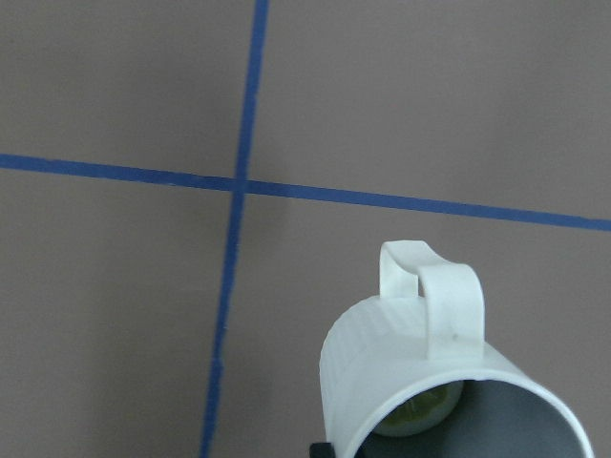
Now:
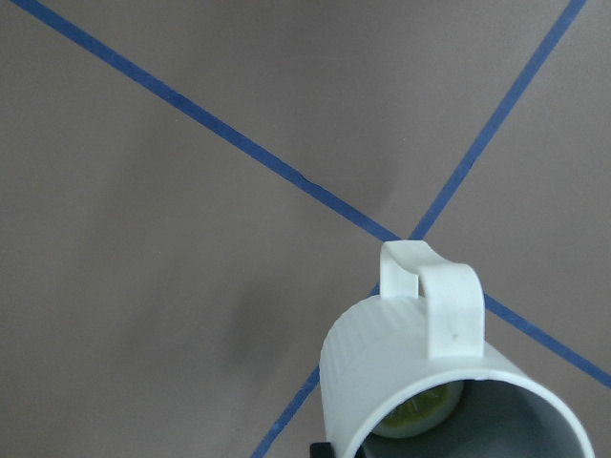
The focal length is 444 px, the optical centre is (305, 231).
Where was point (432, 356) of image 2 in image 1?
moved
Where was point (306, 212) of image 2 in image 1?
[529, 240]
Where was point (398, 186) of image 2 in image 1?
[587, 188]
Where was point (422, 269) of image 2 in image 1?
moved
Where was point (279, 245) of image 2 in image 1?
[517, 276]
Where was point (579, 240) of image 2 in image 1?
out of view
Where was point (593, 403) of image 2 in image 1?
out of view
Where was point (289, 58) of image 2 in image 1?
[477, 129]
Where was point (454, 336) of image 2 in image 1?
moved
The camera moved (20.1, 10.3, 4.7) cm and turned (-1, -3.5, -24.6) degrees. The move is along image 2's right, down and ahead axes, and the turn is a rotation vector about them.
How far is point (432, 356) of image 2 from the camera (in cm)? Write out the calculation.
In image 1: it moved, so can't triangulate
Estimated depth ≈ 14.1 cm
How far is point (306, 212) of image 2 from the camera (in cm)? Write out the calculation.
In image 1: (529, 240)
Lens distortion: small
Corrected for the turn = (529, 240) rotated by (1, 3.5, 24.6) degrees = (539, 334)
Parallax in x = 539 − 306 = 233 px
Pixels from centre = 539 − 305 = 234 px
Depth = (focal length × move right − pixels from centre × move ahead) / parallax = (444 × 20.1 − 234 × 4.7) / 233 = (8924.4 − 1099.8) / 233 = 7824.6 / 233 = 33.6 cm
